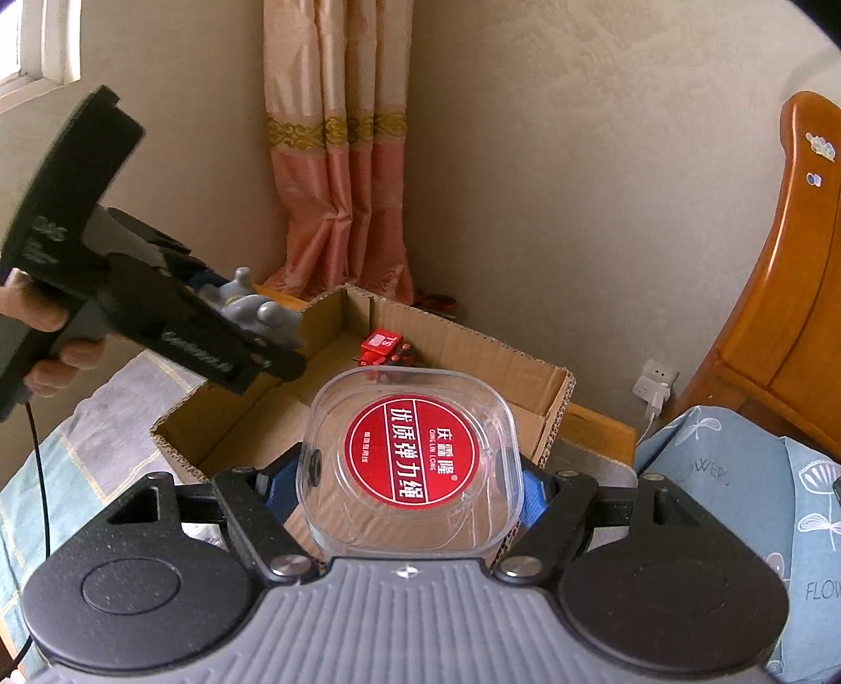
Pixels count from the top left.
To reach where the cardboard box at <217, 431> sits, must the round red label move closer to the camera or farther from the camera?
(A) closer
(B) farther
(B)
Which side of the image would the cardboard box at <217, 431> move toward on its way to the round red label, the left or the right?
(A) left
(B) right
(B)
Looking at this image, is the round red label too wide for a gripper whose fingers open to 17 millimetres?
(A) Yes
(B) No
(A)
